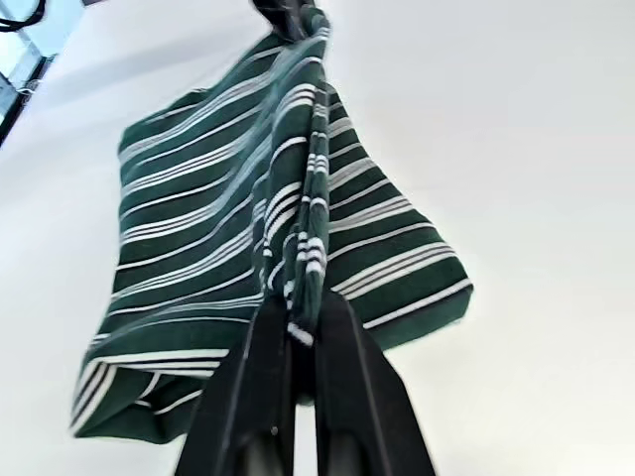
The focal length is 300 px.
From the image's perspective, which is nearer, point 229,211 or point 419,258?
point 419,258

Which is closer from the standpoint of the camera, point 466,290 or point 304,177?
point 304,177

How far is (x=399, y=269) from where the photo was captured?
126mm

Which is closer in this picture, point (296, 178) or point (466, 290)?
point (296, 178)

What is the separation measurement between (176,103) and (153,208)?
0.360 ft

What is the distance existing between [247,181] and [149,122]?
0.145m

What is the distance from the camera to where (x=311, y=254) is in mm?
78

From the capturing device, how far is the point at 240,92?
232mm

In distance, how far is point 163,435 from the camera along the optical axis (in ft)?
0.409

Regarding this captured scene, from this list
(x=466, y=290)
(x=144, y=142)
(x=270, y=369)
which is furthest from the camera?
(x=144, y=142)

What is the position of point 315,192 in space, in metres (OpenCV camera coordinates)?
(0.000, -0.021, 0.092)

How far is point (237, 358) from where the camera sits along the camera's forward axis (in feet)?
0.209

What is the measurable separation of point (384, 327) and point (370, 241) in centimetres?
3.9

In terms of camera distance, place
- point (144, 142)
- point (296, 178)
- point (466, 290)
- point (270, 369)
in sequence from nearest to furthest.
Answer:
point (270, 369) → point (296, 178) → point (466, 290) → point (144, 142)

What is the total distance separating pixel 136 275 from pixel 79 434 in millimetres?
82

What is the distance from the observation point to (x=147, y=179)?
21.5 cm

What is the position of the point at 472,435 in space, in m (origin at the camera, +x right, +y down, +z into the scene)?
(0.064, 0.071, 0.122)

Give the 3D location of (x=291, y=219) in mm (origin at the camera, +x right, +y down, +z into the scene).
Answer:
(-7, -13, 95)

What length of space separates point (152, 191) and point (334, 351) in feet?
0.645

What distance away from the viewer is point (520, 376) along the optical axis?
128mm

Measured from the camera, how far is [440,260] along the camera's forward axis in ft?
0.418

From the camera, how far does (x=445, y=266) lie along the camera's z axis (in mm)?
127

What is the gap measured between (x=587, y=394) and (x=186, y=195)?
232mm
